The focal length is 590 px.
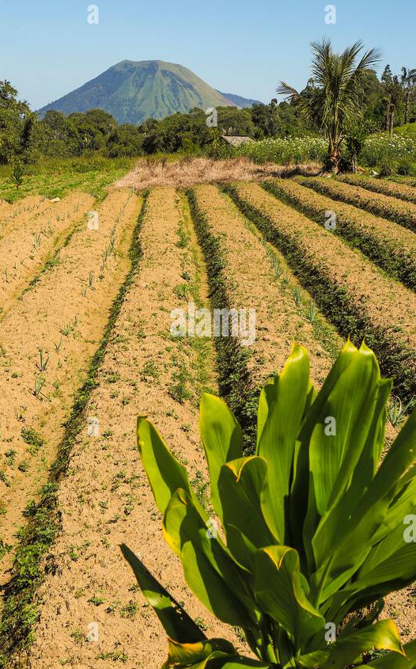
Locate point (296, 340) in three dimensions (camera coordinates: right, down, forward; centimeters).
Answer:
(143, 10, 962)

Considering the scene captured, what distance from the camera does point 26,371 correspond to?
350 inches

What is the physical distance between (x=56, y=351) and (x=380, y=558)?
28.3ft

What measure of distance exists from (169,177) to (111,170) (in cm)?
846

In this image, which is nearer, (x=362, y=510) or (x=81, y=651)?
(x=362, y=510)

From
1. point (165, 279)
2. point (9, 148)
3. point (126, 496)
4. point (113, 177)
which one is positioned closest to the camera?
point (126, 496)

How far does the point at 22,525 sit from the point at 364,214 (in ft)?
48.3

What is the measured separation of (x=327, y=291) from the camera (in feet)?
40.1

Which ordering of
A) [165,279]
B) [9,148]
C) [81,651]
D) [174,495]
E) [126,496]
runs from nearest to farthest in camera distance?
[174,495] < [81,651] < [126,496] < [165,279] < [9,148]

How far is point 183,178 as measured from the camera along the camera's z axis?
99.7 ft

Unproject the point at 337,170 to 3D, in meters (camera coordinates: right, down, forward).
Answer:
(6.19, -7.81, 28.76)

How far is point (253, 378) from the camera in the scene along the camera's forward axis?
322 inches

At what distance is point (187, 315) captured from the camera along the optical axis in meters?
11.2

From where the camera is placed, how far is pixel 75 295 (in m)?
12.1

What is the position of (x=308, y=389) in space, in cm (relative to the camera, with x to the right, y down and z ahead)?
(30, 17, 179)

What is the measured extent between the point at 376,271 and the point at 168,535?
12.4m

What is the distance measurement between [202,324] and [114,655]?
24.0 feet

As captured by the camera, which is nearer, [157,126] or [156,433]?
[156,433]

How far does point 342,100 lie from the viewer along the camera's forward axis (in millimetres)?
26744

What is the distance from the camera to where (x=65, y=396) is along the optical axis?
8735 mm

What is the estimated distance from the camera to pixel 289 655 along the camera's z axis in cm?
172

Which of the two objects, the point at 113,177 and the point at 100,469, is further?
the point at 113,177

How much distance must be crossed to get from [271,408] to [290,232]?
15.4m
